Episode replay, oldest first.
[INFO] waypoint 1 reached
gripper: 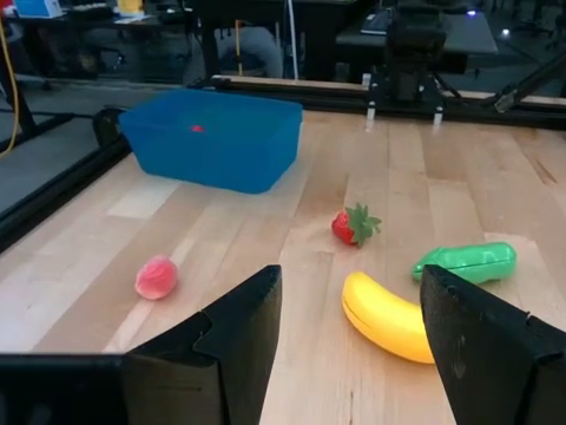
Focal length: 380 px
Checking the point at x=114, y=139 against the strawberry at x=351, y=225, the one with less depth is the strawberry at x=351, y=225.
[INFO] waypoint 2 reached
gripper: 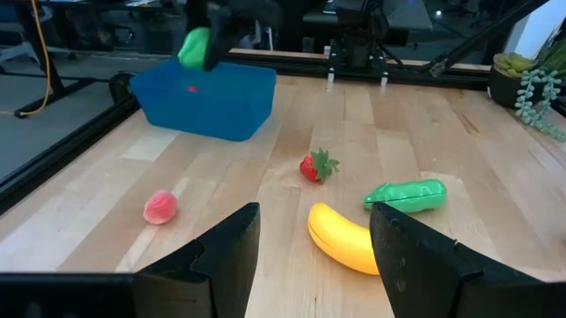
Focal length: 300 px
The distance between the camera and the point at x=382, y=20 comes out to 555 millimetres.
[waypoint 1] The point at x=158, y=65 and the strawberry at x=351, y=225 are 3657 millimetres apart.
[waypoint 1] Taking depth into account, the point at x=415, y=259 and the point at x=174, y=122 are 362 millimetres apart.
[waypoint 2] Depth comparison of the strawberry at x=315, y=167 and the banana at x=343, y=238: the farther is the strawberry.
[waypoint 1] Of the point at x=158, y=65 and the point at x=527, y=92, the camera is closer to the point at x=527, y=92.
